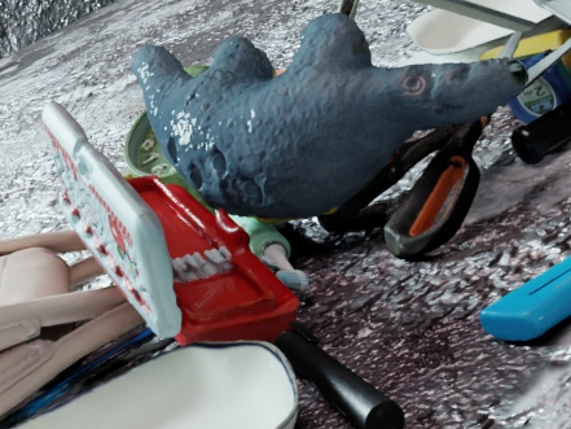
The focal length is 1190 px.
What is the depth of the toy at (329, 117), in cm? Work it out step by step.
Opposite edges: (156, 142), (527, 74)
True size ≈ 25.8 cm
Apparent size = √((527 - 156)² + (142 - 74)²) = 377 px
Distance = focal length · true size / apparent size = 1190 · 25.8 / 377 = 81.4 cm
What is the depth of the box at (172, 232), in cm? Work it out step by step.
Opposite edges: (52, 102), (243, 340)
True size ≈ 18.6 cm
Apparent size = √((243 - 52)² + (340 - 102)²) = 305 px
Distance = focal length · true size / apparent size = 1190 · 18.6 / 305 = 72.6 cm
